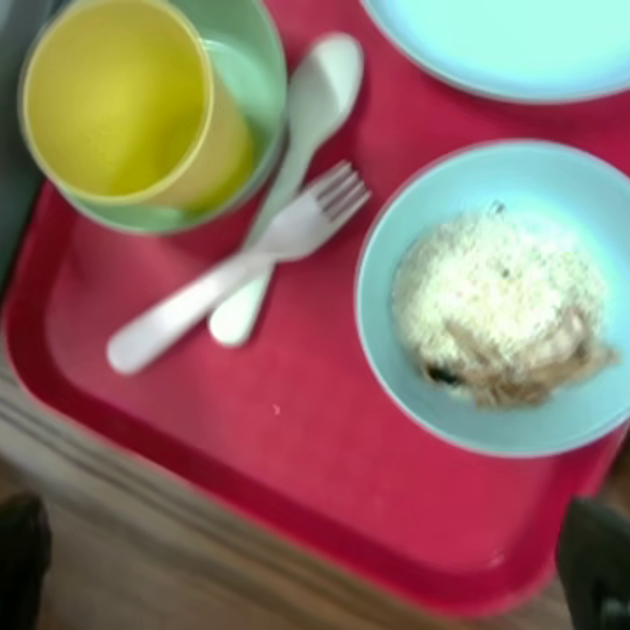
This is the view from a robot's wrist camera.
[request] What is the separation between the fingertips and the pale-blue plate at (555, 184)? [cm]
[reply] 18.7 centimeters
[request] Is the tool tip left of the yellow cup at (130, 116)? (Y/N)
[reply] N
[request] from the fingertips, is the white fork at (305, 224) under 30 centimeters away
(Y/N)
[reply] Y
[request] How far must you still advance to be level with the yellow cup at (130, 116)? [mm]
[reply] 179 millimeters
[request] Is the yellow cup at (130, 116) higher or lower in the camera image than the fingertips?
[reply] higher
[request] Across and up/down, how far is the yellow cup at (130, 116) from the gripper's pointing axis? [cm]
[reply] 7.4 centimeters left, 4.8 centimeters up
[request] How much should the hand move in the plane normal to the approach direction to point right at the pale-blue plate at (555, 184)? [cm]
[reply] 10.0 centimeters right, 2.4 centimeters up
